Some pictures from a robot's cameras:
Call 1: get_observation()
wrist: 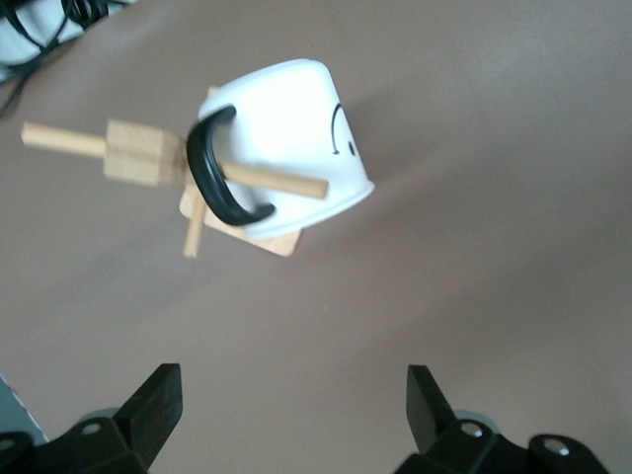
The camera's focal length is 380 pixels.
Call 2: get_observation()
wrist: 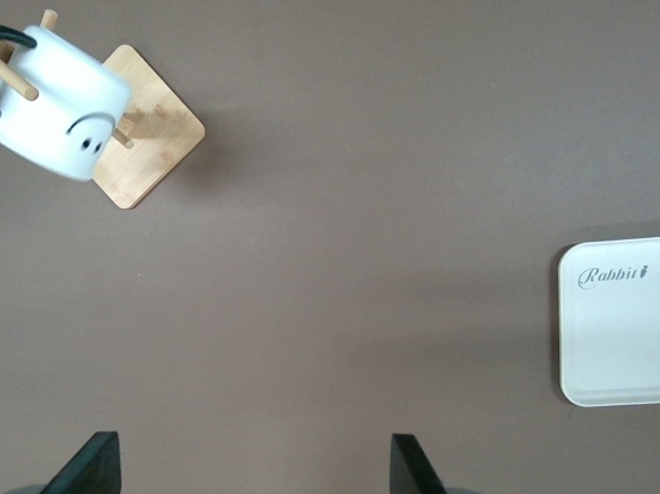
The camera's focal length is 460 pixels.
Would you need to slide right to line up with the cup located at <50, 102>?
no
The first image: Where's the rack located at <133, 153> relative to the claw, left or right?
left
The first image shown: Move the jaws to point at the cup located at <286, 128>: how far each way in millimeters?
left 7 and up 118
